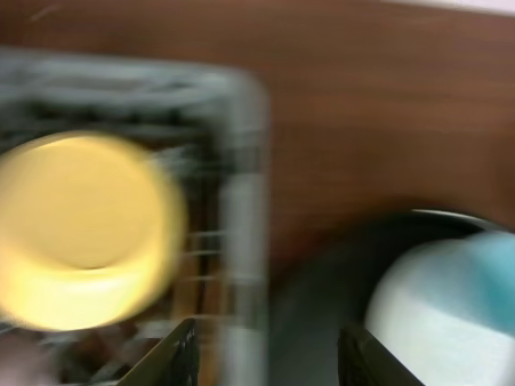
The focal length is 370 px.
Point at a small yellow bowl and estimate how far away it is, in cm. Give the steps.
Position in the image: (71, 228)
Endpoints: (61, 330), (85, 133)
Size in pixels = sqrt((85 - 61)**2 + (330 - 133)**2) = 198 px
True size ~ 11.1 cm
Depth = focal length * true size / size in pixels = 370 * 11.1 / 198 = 20.7 cm
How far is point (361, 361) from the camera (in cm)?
7.1
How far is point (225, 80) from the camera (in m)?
0.240
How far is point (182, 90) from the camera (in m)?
0.255
